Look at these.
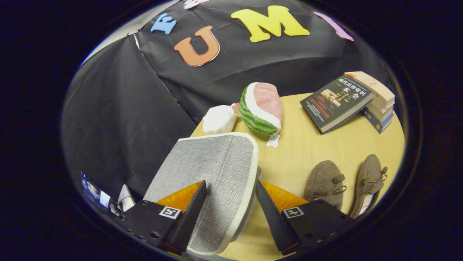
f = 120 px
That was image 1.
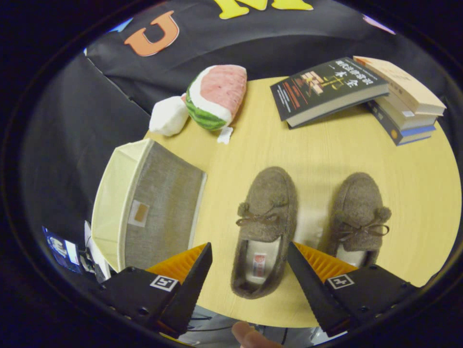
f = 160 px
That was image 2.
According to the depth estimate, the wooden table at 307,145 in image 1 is 30 cm from the camera.
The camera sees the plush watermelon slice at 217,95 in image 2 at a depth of 33 cm.
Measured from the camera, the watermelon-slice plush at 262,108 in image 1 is 34 cm away.
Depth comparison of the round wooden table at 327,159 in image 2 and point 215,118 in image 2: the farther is point 215,118 in image 2.
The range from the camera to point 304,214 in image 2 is 23 cm.
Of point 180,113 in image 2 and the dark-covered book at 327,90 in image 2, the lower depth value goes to the dark-covered book at 327,90 in image 2.
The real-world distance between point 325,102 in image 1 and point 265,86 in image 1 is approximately 25 cm.
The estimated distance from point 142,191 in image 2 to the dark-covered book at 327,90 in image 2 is 41 cm.
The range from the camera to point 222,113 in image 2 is 33 cm.
